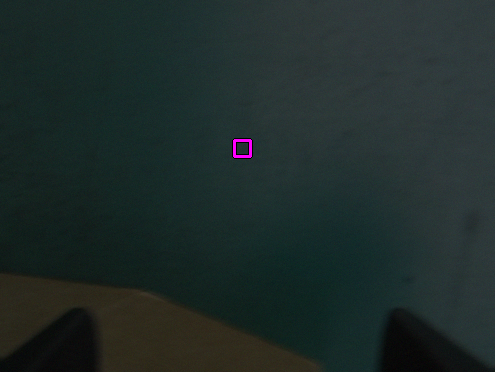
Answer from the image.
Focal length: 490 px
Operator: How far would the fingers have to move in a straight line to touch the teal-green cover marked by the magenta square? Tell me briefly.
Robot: My estimate: 13.9cm.
